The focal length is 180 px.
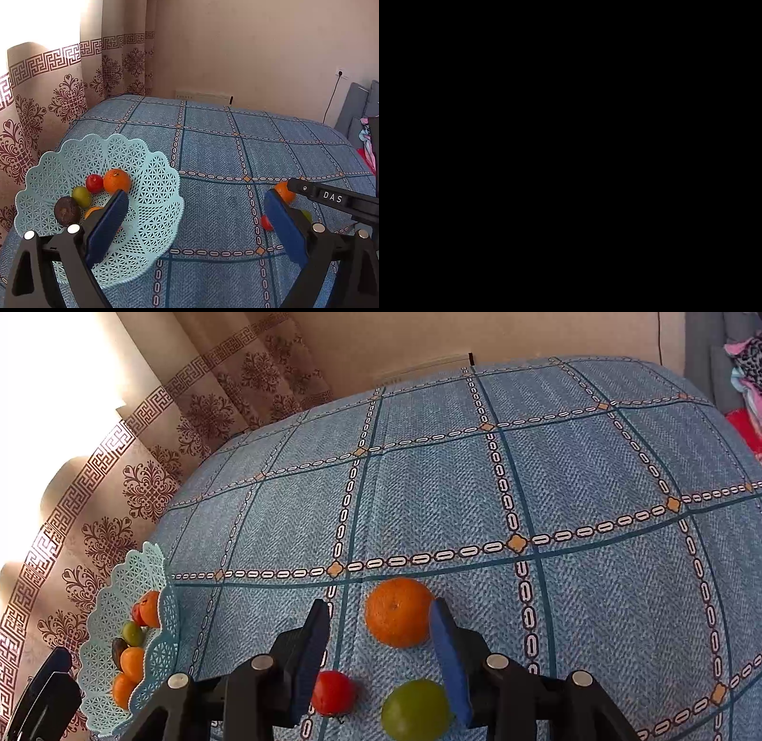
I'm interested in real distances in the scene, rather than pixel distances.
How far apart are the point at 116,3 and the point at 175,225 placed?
0.674m

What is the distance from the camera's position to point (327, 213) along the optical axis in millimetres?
244

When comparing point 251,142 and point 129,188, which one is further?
point 251,142

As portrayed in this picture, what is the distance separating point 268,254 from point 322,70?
4.933 ft

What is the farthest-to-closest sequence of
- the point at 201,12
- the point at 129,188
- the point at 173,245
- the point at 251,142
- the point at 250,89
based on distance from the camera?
1. the point at 250,89
2. the point at 201,12
3. the point at 251,142
4. the point at 129,188
5. the point at 173,245

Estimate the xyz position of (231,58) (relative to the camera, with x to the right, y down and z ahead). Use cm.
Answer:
(28.5, -65.1, 107.6)

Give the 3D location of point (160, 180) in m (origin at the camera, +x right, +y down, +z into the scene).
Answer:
(-0.039, 0.036, 0.237)

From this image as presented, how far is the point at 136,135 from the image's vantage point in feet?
1.133

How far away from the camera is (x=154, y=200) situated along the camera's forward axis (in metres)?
0.229

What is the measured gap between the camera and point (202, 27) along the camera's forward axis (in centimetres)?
94.7

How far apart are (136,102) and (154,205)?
34.4cm

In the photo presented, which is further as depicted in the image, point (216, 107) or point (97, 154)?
point (216, 107)

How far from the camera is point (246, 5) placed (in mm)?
828

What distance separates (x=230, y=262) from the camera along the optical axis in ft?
0.622

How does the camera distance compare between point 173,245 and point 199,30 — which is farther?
point 199,30

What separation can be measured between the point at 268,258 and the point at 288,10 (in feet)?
4.617

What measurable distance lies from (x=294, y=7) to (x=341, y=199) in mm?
1386

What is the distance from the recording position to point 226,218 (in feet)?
0.784

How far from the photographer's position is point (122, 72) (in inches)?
24.26

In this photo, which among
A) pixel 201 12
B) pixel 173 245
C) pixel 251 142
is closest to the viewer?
pixel 173 245

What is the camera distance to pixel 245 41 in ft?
3.250

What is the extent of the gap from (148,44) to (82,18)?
28.42 inches

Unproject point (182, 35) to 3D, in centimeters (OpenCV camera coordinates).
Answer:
(-4.9, -76.9, 99.0)
